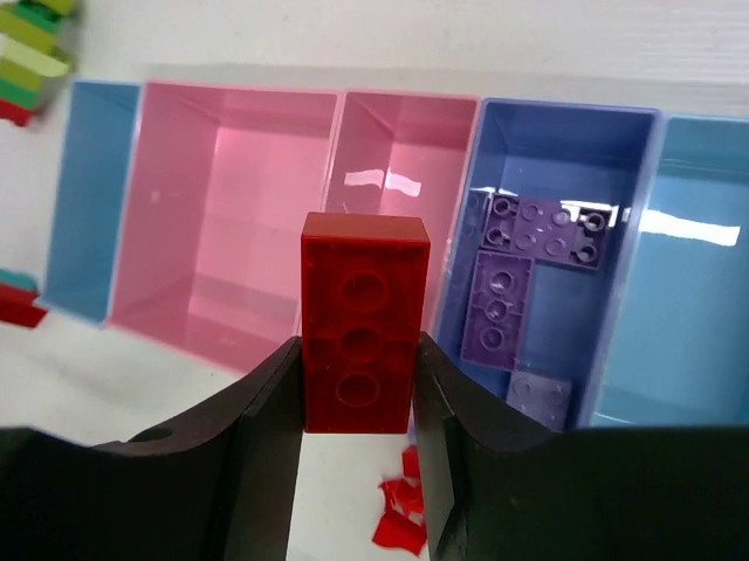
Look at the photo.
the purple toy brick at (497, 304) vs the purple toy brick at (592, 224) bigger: the purple toy brick at (497, 304)
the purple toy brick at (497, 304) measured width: 30 mm
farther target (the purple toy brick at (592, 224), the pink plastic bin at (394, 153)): the pink plastic bin
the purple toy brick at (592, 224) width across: 14 mm
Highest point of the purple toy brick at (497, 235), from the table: 27 mm
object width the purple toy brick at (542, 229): 32 mm
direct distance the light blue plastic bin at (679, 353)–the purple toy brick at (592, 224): 81 mm
